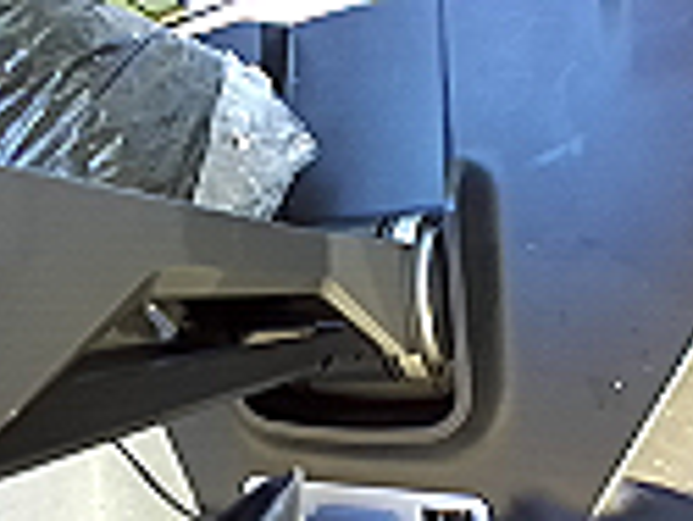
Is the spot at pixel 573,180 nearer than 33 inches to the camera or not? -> yes
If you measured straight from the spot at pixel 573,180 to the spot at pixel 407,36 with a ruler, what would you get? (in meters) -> Somewhere around 0.234 meters.
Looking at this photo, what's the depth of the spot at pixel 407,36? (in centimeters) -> Depth: 49.1 centimeters.
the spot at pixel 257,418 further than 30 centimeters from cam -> yes
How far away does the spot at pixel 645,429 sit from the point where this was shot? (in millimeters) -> 319 millimeters or so.
